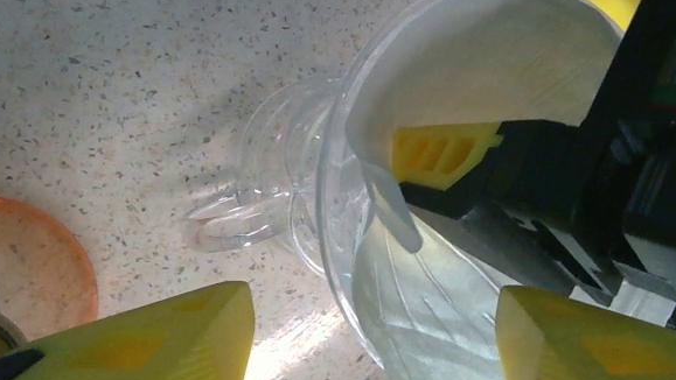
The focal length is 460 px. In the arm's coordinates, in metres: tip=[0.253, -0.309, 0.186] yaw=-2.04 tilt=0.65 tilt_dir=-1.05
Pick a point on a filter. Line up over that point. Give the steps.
Filter: pixel (486, 54)
Going straight down, the gripper lands at: (254, 220)
Offset right in the picture: about 0.035 m
Offset up in the picture: about 0.058 m
Picture right, in the arm's axes = (cos(yaw), sin(yaw)) = (cos(-2.04), sin(-2.04)) = (-0.452, -0.892)
Picture up, in the arm's axes = (-sin(yaw), cos(yaw)) = (0.892, -0.452)
Move = offset right * picture right + offset up * picture up = 0.035 * (-0.452, -0.892) + 0.058 * (0.892, -0.452) = (0.036, -0.057) m
Target = tip + move = (0.253, -0.309) + (0.036, -0.057) = (0.289, -0.366) m
Distance to move = sqrt(0.036^2 + (-0.057)^2) = 0.067 m
Lined up before moving (within 0.02 m)? 0.067 >= 0.02, so no
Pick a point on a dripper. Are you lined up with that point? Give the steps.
Dripper: pixel (300, 213)
Going straight down, the gripper lands at: (254, 220)
Offset right in the picture: about 0.025 m
Offset up in the picture: about 0.003 m
Picture right, in the arm's axes = (cos(yaw), sin(yaw)) = (cos(-2.04), sin(-2.04)) = (-0.452, -0.892)
Picture up, in the arm's axes = (-sin(yaw), cos(yaw)) = (0.892, -0.452)
Move = offset right * picture right + offset up * picture up = 0.025 * (-0.452, -0.892) + 0.003 * (0.892, -0.452) = (-0.009, -0.024) m
Target = tip + move = (0.253, -0.309) + (-0.009, -0.024) = (0.244, -0.333) m
Distance to move = sqrt((-0.009)^2 + (-0.024)^2) = 0.026 m
Lined up (within 0.02 m)? 0.026 >= 0.02, so no
